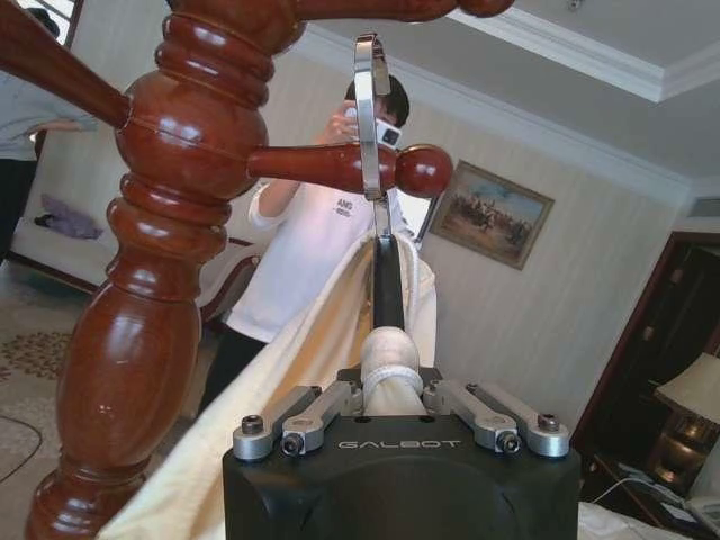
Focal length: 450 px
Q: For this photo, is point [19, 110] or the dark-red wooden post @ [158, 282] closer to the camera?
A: the dark-red wooden post @ [158, 282]
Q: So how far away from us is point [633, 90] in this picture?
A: 239 cm
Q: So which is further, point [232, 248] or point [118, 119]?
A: point [232, 248]
